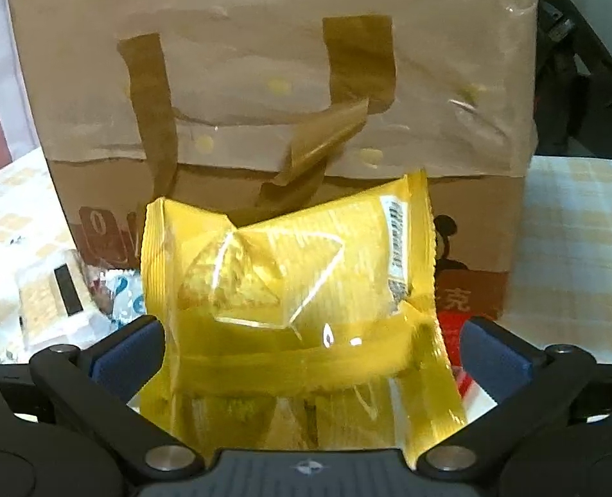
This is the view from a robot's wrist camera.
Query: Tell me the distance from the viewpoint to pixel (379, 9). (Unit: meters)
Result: 0.169
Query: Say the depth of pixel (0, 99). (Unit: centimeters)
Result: 56.6
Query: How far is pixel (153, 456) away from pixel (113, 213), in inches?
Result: 10.1
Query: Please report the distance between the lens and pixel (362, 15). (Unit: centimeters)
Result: 17.2
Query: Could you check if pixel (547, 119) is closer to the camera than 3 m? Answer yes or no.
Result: Yes.
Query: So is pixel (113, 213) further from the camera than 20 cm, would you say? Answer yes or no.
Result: Yes.
